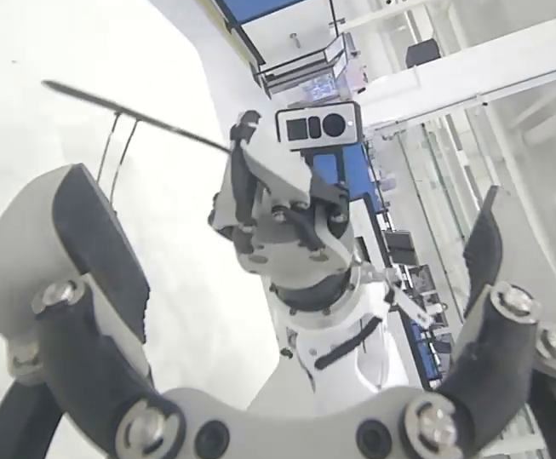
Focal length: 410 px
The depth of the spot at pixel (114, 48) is 41.2 centimeters.
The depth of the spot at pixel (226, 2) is 264.3 centimeters.
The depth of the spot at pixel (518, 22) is 350.0 centimeters.
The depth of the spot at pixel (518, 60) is 255.1 centimeters.
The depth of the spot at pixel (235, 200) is 19.4 centimeters.
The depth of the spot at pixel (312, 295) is 28.6 centimeters.
